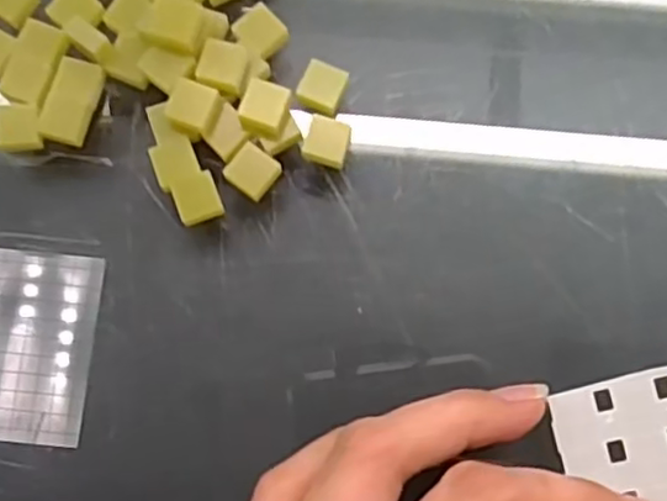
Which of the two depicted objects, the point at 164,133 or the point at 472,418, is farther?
the point at 164,133

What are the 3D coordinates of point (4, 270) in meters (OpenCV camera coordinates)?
(-1.025, 0.066, 2.410)

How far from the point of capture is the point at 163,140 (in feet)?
0.628

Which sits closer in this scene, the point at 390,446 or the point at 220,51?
the point at 390,446

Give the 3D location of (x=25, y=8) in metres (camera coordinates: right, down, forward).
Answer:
(-0.078, -0.061, 0.200)

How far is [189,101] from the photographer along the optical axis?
0.189 m

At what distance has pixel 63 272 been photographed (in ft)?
7.853

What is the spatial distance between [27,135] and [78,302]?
2.389m

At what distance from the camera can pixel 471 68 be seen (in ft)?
3.345

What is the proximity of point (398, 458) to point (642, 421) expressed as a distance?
65 mm

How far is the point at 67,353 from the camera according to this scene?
96.74 inches

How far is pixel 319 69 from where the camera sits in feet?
0.635

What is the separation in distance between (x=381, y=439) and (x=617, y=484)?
0.062 m

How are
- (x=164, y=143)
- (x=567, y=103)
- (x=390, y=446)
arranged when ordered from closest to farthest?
(x=390, y=446) < (x=164, y=143) < (x=567, y=103)

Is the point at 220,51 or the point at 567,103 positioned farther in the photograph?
the point at 567,103

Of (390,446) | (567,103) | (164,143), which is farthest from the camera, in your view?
(567,103)

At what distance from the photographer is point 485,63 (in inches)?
40.15

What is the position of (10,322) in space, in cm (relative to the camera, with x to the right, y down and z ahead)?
(-101.3, 22.8, 241.6)

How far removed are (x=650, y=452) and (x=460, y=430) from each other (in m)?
0.050

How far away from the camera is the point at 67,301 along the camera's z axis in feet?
7.936

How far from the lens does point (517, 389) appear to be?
0.172 metres

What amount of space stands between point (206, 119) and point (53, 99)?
39 millimetres
